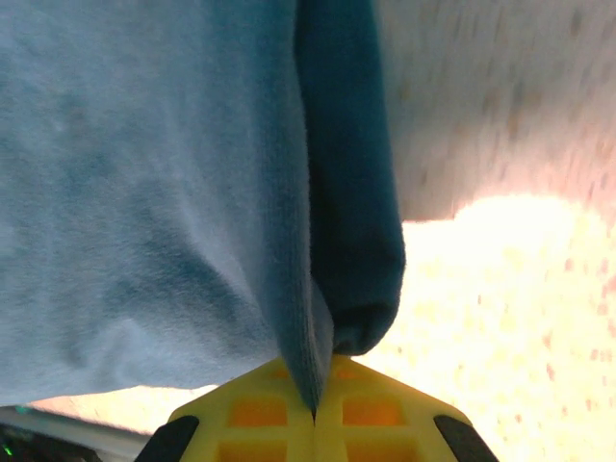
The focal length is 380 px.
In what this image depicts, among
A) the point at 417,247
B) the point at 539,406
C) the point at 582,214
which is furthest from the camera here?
the point at 539,406

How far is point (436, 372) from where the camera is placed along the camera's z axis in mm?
143

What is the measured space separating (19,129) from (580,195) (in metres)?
0.170

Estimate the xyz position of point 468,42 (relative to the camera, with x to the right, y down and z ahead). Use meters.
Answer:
(0.035, -0.042, 0.082)

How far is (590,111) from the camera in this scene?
8.2 cm

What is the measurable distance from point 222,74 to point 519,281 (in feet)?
0.331

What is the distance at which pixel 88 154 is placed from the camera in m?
0.126

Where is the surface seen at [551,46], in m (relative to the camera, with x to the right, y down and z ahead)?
(0.051, -0.039, 0.078)

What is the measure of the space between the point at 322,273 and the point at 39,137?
0.107m

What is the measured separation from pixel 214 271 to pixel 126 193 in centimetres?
4.0

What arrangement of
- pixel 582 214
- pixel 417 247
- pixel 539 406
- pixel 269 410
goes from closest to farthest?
pixel 269 410
pixel 582 214
pixel 417 247
pixel 539 406

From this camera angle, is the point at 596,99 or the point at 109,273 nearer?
the point at 596,99

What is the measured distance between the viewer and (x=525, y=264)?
0.351 feet

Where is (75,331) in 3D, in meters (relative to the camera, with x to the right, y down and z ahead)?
(-0.106, 0.044, 0.169)

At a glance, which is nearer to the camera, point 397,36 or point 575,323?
point 397,36

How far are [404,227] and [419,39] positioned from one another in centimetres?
5.1

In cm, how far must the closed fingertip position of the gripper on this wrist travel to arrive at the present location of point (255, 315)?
4.3

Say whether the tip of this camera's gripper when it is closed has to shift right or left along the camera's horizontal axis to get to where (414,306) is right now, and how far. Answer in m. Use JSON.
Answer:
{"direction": "right", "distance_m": 0.034}

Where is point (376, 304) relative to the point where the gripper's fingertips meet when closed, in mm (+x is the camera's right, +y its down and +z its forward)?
(17, -15, 12)

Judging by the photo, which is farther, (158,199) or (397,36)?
(158,199)

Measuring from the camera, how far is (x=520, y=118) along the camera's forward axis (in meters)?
0.087

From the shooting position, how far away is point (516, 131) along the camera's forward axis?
0.291 feet

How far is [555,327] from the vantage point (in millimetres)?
115

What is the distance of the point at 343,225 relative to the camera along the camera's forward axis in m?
0.101

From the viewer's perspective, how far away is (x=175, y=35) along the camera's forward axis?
0.316ft

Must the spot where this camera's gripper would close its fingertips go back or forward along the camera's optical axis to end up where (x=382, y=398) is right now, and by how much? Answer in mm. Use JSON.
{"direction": "back", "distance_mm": 23}

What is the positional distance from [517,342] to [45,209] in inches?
6.94
